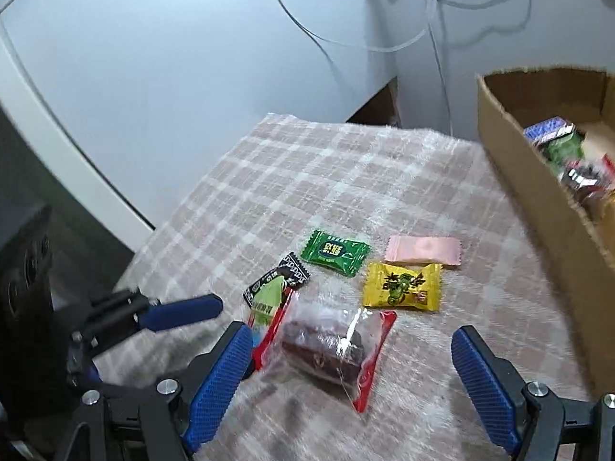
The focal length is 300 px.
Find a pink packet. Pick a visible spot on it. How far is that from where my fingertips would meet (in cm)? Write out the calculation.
Where the fingertips would meet: pixel (351, 329), depth ≈ 12.9 cm
Pink packet: pixel (404, 250), depth ≈ 19.0 cm
Forward = object depth - fingertip depth = 19.0 - 12.9 = 6.1 cm
Right of the fingertips ≈ 3.5 cm
Down from the fingertips ≈ -3.6 cm
Straight-line distance = √(forward² + right² + down²) = √(6.1² + 3.5² + (-3.6)²) = 7.9 cm
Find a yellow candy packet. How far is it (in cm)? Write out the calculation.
Location: (391, 286)
Edge pixels: (365, 284), (440, 287)
Apparent size = √((440 - 365)² + (287 - 284)²) = 75 px
Physical size ≈ 4.6 cm
Depth = focal length × physical size / apparent size = 300 × 4.6 / 75 = 18.4 cm
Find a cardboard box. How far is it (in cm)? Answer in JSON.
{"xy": [579, 90], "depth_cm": 18.6}
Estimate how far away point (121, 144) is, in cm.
25.2
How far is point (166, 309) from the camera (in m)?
0.159
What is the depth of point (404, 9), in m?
0.468
